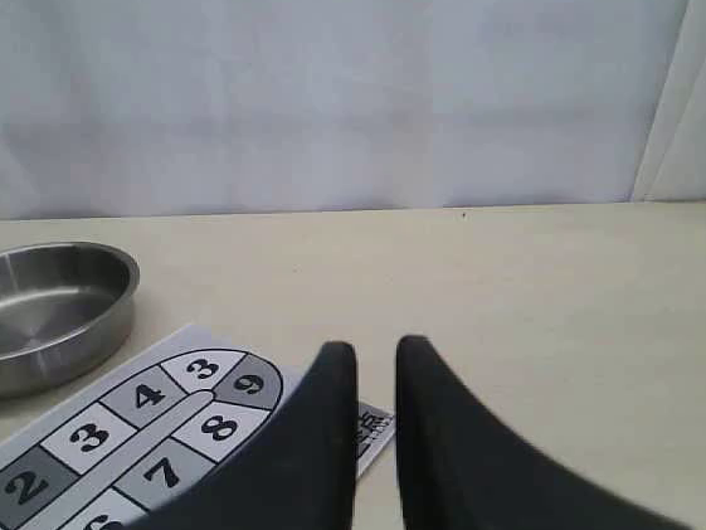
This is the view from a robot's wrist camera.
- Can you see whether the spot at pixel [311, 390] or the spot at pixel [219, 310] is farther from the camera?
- The spot at pixel [219, 310]
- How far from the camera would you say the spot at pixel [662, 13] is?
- 62.8cm
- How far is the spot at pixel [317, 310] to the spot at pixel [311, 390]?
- 45.0cm
